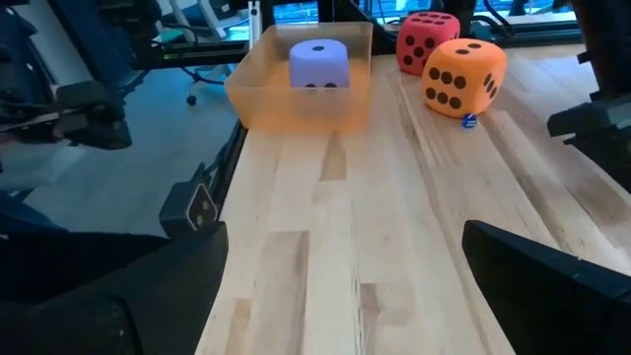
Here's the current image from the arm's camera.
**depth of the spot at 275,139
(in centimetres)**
43 centimetres.

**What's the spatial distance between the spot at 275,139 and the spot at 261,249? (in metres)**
0.18 metres.

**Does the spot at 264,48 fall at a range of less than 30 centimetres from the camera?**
No.

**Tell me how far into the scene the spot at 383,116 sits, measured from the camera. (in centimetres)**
45 centimetres.

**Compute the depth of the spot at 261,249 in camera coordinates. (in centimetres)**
30 centimetres.

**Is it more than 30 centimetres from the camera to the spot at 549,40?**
Yes.

